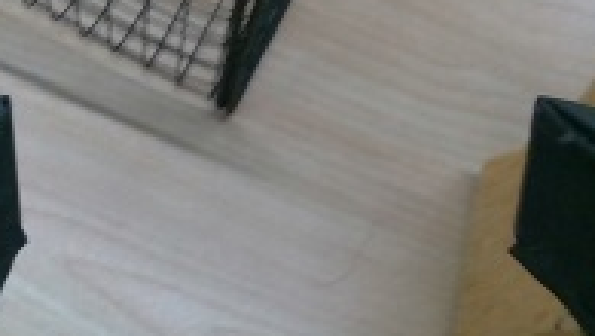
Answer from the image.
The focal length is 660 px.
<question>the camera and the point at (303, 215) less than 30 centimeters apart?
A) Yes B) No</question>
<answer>A</answer>
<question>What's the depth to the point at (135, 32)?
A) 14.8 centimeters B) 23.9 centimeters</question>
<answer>B</answer>
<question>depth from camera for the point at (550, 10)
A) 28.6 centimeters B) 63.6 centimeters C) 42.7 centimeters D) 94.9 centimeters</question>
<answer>A</answer>
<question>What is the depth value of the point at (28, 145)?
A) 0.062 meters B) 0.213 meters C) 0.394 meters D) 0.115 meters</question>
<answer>B</answer>
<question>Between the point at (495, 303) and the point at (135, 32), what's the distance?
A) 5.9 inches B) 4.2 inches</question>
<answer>A</answer>
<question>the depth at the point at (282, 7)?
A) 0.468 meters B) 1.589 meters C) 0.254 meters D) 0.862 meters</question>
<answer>C</answer>
